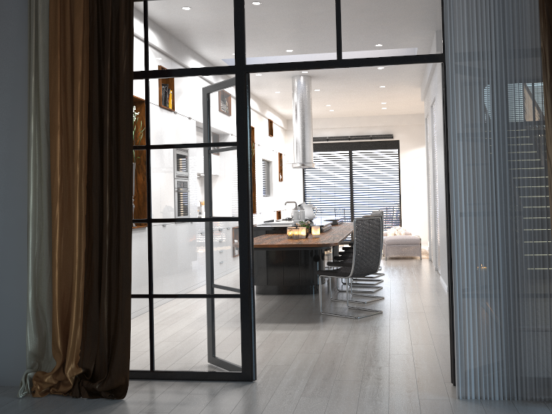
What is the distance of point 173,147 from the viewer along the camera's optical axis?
4.45 m

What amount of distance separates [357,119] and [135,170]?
41.5ft

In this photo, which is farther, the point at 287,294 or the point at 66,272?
the point at 287,294

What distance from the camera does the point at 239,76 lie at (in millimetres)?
4356

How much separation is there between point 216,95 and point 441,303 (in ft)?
13.5

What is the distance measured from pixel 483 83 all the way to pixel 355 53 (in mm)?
867

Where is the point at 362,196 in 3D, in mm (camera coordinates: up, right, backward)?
(273, 2306, -17046)

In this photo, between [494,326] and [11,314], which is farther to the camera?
[11,314]

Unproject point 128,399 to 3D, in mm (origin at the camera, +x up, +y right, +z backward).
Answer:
(-1200, -923, -4080)

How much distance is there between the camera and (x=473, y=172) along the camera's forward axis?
386 centimetres

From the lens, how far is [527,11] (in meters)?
3.79

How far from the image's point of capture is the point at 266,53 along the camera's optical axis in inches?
170

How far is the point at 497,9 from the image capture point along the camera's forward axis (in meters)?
3.81

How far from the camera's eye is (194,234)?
444 centimetres

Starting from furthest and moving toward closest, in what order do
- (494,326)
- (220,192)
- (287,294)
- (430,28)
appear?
1. (287,294)
2. (220,192)
3. (430,28)
4. (494,326)

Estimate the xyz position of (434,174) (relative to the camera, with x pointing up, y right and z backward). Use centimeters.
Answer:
(53, 259, -1037)

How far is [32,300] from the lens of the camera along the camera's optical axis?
4286mm

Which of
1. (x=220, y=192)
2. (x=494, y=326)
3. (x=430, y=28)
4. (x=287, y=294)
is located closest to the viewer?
(x=494, y=326)

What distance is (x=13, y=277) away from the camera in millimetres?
4445

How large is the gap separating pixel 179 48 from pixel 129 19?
418 millimetres

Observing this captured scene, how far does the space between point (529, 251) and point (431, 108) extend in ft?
23.0

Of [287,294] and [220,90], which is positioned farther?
[287,294]

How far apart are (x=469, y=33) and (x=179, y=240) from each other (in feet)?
7.66
